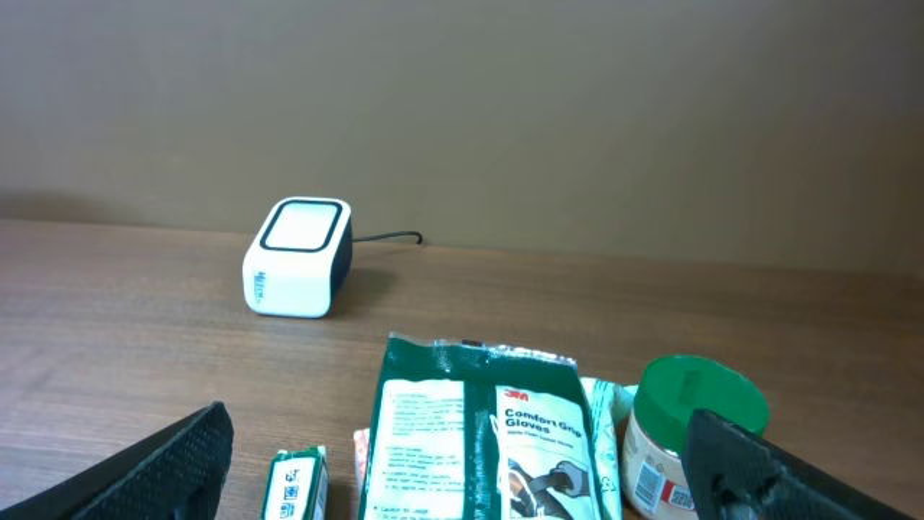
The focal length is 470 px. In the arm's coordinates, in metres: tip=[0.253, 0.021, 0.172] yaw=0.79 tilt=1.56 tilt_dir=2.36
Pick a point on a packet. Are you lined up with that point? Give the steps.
Packet: pixel (482, 448)
Going straight down, the gripper lands: below the image
Error right in the image ≈ 0.018 m
Error up in the image ≈ 0.119 m
Image right, in the arm's axes = (cos(yaw), sin(yaw)) = (cos(0.79), sin(0.79)) = (0.704, 0.710)
Image up, in the arm's axes = (-sin(yaw), cos(yaw)) = (-0.710, 0.704)
Move = error right × image right + error up × image up = 0.018 × (0.704, 0.710) + 0.119 × (-0.710, 0.704) = (-0.072, 0.097) m
Target = tip + move = (0.253, 0.021) + (-0.072, 0.097) = (0.181, 0.118) m
Length of the move = √((-0.072)² + 0.097²) = 0.121 m
Lined up (within 0.02 m)? 0.121 ≥ 0.02, so no
